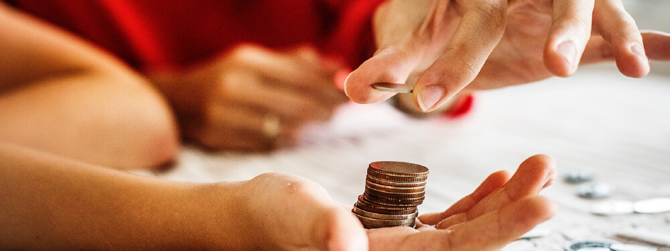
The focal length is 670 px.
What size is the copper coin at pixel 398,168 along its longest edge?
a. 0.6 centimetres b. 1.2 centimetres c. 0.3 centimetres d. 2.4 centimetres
d
